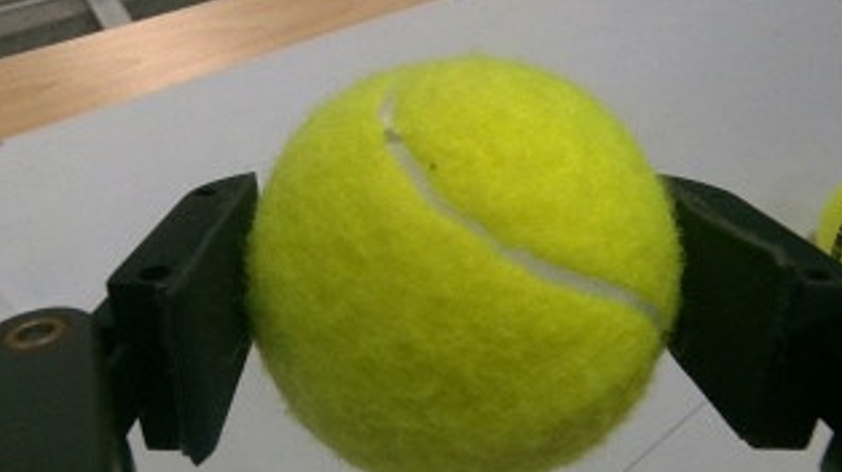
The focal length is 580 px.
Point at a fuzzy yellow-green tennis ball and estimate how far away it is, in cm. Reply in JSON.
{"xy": [465, 261], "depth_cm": 7.4}
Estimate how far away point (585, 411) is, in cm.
8.1
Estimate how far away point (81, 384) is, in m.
0.06
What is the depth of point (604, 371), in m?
0.08
